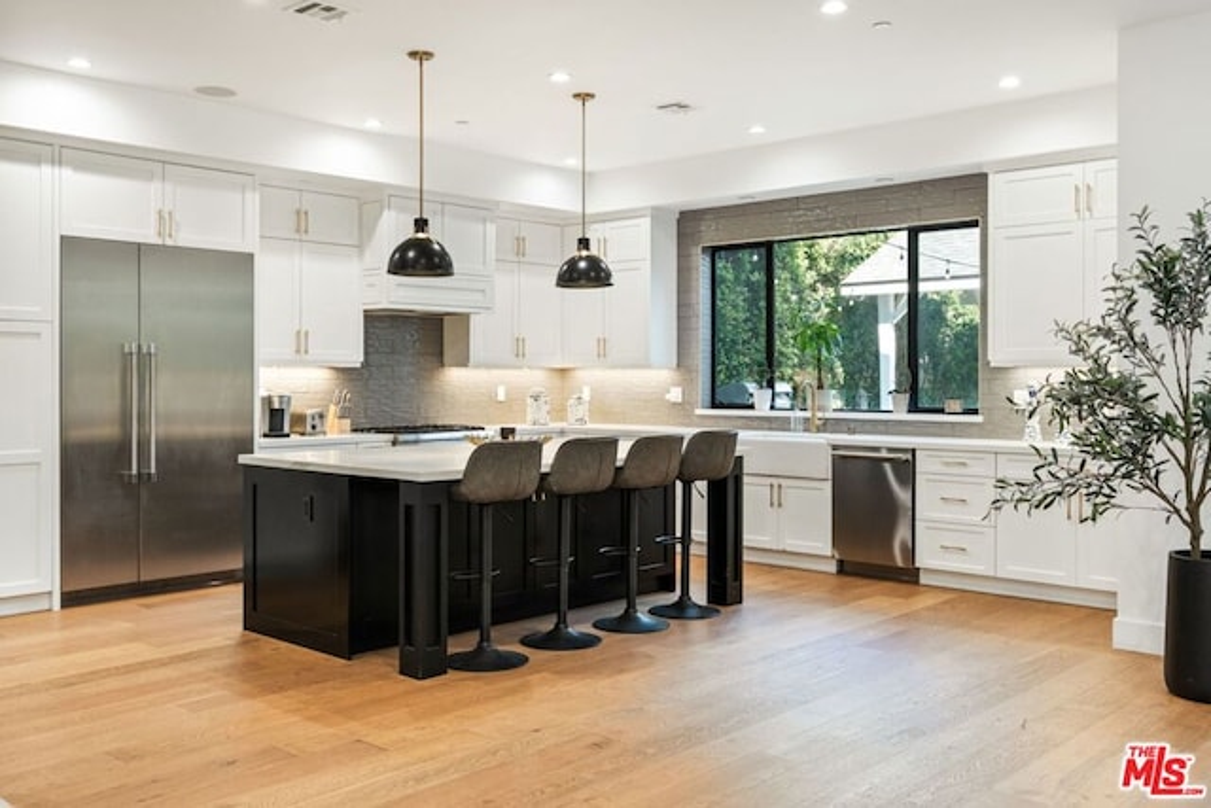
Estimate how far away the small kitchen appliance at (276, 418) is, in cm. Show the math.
Opposite edges: (276, 394), (276, 437)
True size ≈ 27.6 cm
Size in pixels = 437 - 394 = 43 px
Focal length ≈ 1130 px
Distance = focal length × true size / size in pixels = 1130 × 27.6 / 43 = 725.3 cm
